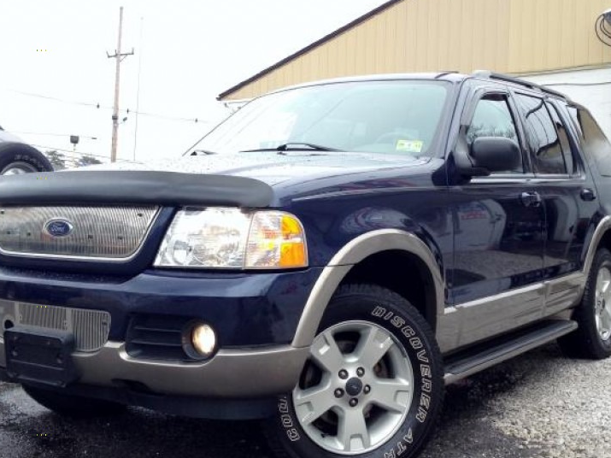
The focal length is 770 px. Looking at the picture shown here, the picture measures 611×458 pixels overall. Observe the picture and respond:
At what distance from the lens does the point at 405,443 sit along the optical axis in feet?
9.89

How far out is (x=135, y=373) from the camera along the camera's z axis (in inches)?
105

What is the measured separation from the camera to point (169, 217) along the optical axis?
272 centimetres

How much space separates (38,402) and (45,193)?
4.71 feet

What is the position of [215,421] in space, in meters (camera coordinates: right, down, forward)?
(-0.46, 0.98, 3.95)

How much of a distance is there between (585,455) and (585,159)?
101 inches

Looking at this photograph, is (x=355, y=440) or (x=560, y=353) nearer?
(x=355, y=440)

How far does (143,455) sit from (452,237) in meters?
1.67

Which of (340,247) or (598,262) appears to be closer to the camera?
(340,247)

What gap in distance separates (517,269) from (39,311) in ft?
7.95

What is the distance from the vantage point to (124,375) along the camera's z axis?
2678mm

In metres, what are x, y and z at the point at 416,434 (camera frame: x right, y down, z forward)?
(0.43, 0.80, 3.05)

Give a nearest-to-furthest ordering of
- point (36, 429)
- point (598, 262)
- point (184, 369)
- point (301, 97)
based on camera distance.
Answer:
point (184, 369)
point (36, 429)
point (301, 97)
point (598, 262)

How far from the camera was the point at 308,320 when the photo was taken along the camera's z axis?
2.70m

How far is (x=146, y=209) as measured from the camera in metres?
2.76

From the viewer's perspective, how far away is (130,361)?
2.64 m

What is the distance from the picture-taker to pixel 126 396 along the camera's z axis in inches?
110

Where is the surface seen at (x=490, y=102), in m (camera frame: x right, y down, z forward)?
(1.03, -0.71, 4.32)

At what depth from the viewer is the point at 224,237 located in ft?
8.75

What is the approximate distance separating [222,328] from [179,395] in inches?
11.9

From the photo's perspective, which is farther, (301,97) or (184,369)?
(301,97)

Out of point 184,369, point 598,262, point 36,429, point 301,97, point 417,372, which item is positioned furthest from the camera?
point 598,262

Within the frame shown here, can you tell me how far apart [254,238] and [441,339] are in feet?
3.92
